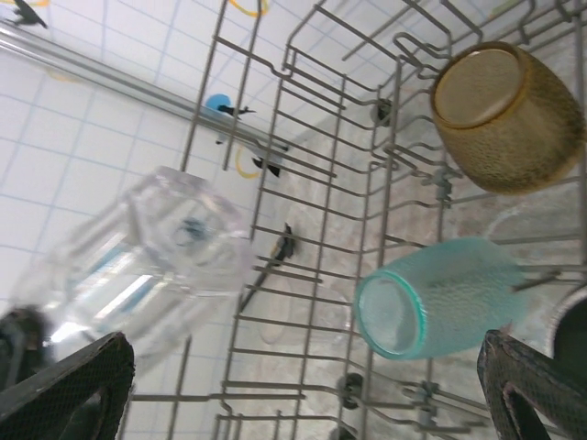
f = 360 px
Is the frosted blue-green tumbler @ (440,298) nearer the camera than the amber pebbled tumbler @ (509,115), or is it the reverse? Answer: The amber pebbled tumbler
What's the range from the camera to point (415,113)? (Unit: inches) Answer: 17.1 inches
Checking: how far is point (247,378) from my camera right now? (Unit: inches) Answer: 24.8 inches
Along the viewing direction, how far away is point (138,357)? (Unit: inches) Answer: 6.1 inches
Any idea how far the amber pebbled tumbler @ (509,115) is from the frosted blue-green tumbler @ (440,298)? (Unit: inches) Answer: 4.0 inches
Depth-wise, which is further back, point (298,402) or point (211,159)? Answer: Point (211,159)
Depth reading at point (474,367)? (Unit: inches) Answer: 11.4 inches
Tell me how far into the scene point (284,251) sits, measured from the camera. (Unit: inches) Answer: 24.3 inches
